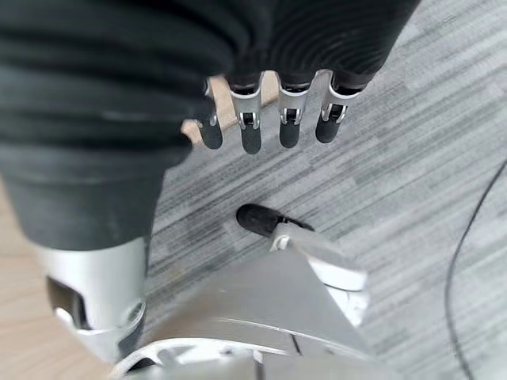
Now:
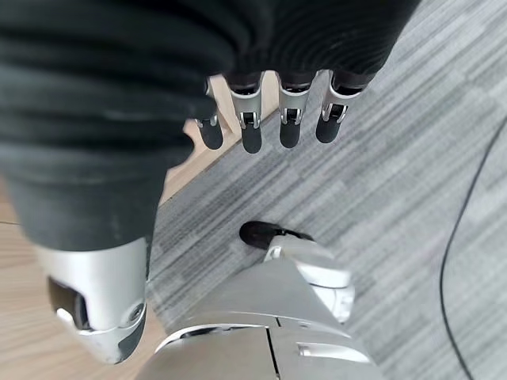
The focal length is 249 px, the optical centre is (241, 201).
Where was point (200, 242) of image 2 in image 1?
[192, 216]
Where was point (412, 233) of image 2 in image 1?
[413, 246]
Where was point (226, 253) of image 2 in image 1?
[219, 232]
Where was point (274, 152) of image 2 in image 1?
hidden
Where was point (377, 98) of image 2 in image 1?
[409, 96]
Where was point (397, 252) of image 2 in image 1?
[393, 262]
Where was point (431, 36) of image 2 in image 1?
[479, 41]
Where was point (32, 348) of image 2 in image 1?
out of view
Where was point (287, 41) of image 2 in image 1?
on the gripper
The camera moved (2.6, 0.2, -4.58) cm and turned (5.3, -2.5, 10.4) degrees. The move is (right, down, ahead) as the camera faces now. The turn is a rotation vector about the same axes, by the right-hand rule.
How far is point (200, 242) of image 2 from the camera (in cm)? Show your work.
Same point in image 1: (192, 216)
Lens distortion: small
Without the rotation = (192, 216) rotated by (-5.3, 2.5, -10.4) degrees = (208, 247)
Disparity in x = 208 - 200 = 8 px, too small to triangulate
Depth: about 63.1 cm
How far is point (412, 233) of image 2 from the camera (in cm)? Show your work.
Same point in image 1: (413, 246)
Lens distortion: small
Without the rotation = (413, 246) rotated by (-5.3, 2.5, -10.4) degrees = (440, 237)
Disparity in x = 440 - 412 = 28 px
Pixels from centre = 440 - 241 = 199 px
Depth = (focal length * move right - pixels from centre * move ahead) / disparity = (249 * 2.6 - 199 * (-4.58)) / 28 = (647.4 - (-911.42)) / 28 = 1558.82 / 28 = 55.7 cm
